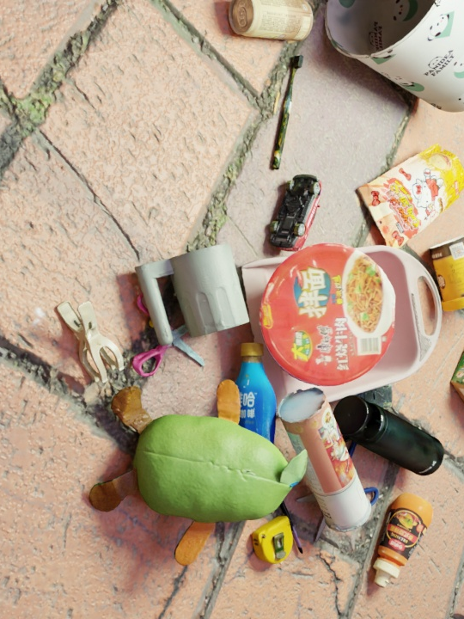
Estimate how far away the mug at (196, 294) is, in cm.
98.0
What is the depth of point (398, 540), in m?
1.21
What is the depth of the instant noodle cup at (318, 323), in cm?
108.3
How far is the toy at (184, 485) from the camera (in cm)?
95.0
